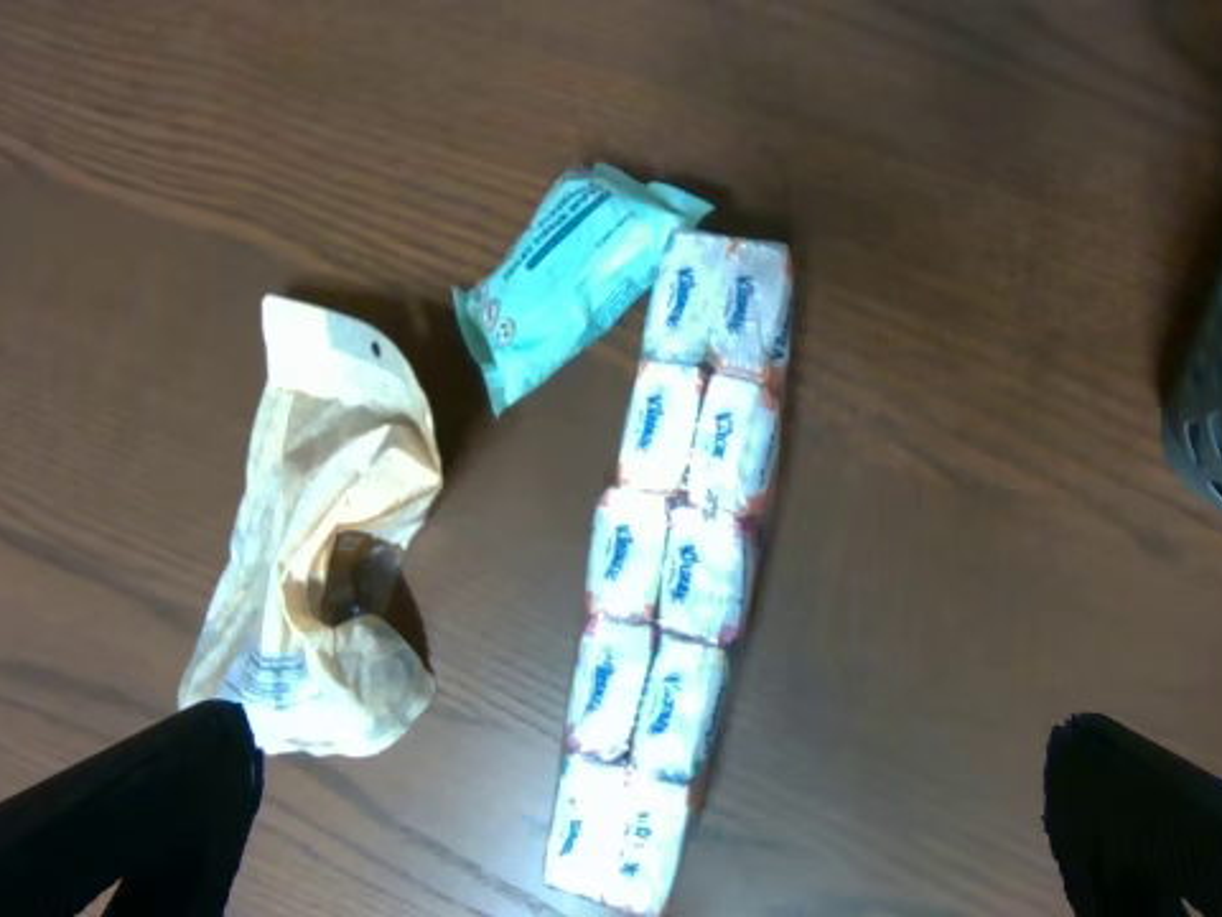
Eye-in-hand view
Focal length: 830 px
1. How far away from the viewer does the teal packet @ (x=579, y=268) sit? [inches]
14.5 inches
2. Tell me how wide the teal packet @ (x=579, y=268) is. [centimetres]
5.6 centimetres
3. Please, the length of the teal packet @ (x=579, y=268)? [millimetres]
115 millimetres
